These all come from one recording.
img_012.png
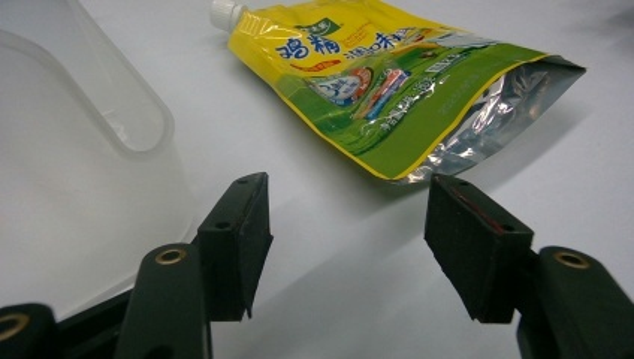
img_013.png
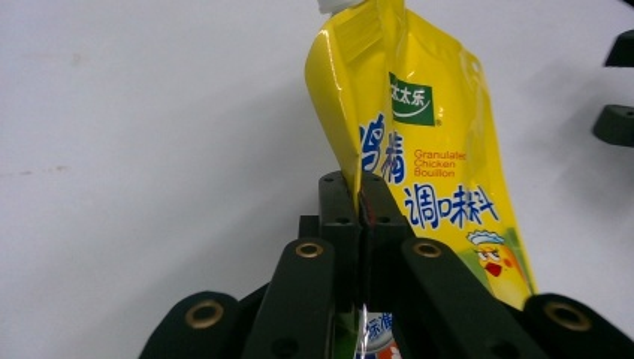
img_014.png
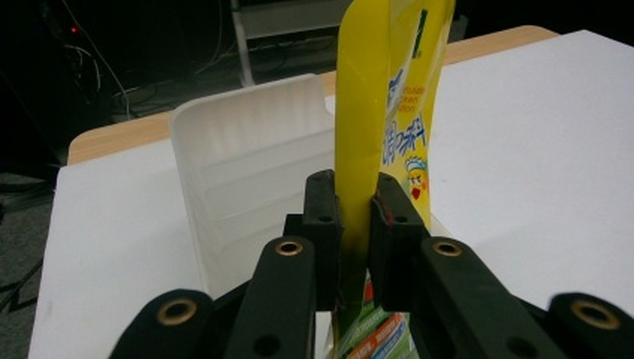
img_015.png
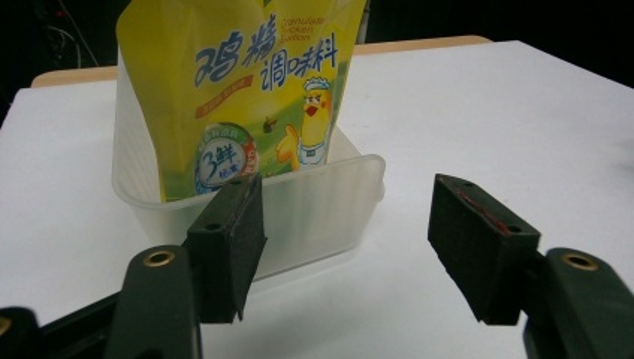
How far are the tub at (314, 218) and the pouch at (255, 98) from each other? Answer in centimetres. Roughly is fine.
7 centimeters.
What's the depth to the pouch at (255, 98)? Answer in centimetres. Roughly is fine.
16 centimeters.
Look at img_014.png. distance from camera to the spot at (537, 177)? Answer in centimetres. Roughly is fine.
31 centimeters.
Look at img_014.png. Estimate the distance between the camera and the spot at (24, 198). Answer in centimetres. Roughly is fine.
119 centimeters.
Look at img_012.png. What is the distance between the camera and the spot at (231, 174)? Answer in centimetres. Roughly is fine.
16 centimeters.
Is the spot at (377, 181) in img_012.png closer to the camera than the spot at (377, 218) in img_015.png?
Yes.
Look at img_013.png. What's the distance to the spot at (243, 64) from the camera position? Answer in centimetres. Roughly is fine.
20 centimeters.
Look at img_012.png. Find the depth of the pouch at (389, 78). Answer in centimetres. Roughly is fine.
17 centimeters.
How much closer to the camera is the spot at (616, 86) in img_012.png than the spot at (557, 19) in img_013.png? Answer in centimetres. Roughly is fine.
8 centimeters.
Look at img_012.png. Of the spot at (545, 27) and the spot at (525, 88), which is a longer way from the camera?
The spot at (545, 27).
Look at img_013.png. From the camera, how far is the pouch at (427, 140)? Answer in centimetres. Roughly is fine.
14 centimeters.
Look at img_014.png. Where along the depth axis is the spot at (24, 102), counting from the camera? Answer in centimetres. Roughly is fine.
109 centimeters.
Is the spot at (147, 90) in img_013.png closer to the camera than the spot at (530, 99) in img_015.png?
Yes.
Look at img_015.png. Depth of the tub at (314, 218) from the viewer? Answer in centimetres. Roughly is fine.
18 centimeters.
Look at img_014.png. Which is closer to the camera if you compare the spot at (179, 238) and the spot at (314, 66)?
The spot at (179, 238).
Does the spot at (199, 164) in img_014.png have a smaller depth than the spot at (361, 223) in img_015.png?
No.
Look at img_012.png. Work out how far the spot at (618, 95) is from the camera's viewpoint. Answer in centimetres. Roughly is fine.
19 centimeters.
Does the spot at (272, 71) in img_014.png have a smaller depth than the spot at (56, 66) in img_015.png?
No.
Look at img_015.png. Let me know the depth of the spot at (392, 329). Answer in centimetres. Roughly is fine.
19 centimeters.
